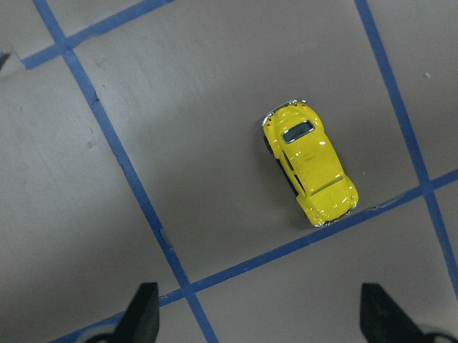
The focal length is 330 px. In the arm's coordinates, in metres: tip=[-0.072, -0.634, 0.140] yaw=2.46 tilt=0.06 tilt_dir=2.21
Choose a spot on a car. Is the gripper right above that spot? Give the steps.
Car: pixel (299, 144)
Going straight down, the gripper lands at: (236, 215)
Offset right in the image ~ 0.048 m
Offset up in the image ~ 0.066 m
Image right, in the arm's axes = (cos(yaw), sin(yaw)) = (cos(2.46), sin(2.46)) = (-0.777, 0.630)
Image up, in the arm's axes = (-sin(yaw), cos(yaw)) = (-0.630, -0.777)
Move = offset right * image right + offset up * image up = 0.048 * (-0.777, 0.630) + 0.066 * (-0.630, -0.777) = (-0.079, -0.021) m
Goal = tip + move = (-0.072, -0.634) + (-0.079, -0.021) = (-0.151, -0.655) m
Length of the move = sqrt((-0.079)**2 + (-0.021)**2) = 0.082 m
Lined up (within 0.02 m)? 0.082 >= 0.02, so no
